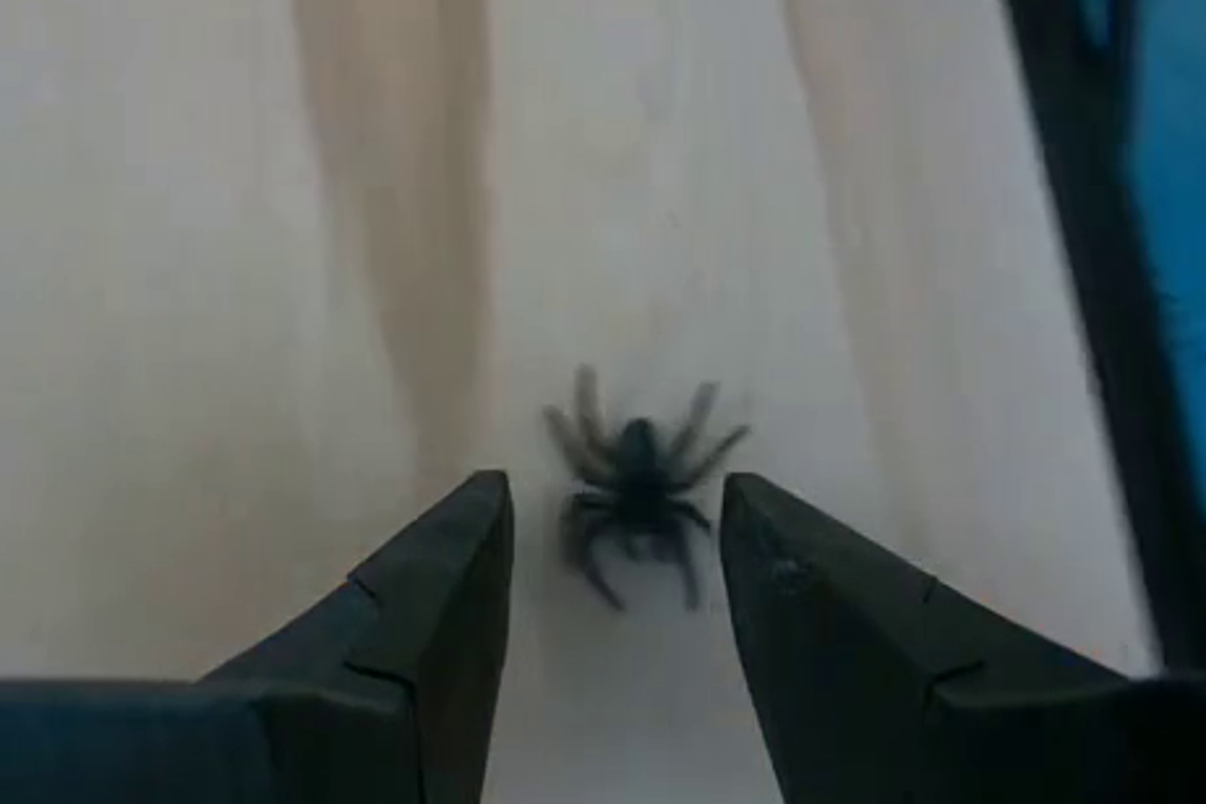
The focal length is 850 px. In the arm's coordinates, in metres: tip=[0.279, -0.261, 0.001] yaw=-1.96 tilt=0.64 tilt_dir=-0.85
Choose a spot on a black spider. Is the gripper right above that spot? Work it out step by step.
Black spider: pixel (633, 492)
Where the gripper would land: (592, 520)
Offset right in the picture ≈ 0.006 m
Offset up in the picture ≈ 0.005 m
Picture right, in the arm's axes = (cos(yaw), sin(yaw)) = (cos(-1.96), sin(-1.96)) = (-0.379, -0.925)
Picture up, in the arm's axes = (-sin(yaw), cos(yaw)) = (0.925, -0.379)
Move = offset right * picture right + offset up * picture up = 0.006 * (-0.379, -0.925) + 0.005 * (0.925, -0.379) = (0.002, -0.007) m
New position = tip + move = (0.279, -0.261) + (0.002, -0.007) = (0.281, -0.268) m
Length of the move = sqrt(0.002^2 + (-0.007)^2) = 0.007 m
Lined up (within 0.02 m)? 0.007 < 0.02, so yes
